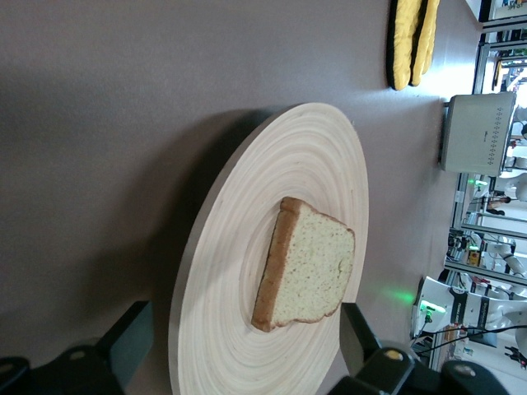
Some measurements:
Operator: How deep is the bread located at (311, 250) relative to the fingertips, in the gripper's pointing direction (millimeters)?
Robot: ~142 millimeters
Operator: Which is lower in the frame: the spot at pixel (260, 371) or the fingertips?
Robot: the spot at pixel (260, 371)
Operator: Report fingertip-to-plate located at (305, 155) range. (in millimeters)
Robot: ~166 millimeters
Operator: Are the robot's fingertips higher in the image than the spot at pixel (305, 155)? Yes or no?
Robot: no
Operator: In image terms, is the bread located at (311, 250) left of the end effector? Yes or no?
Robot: no
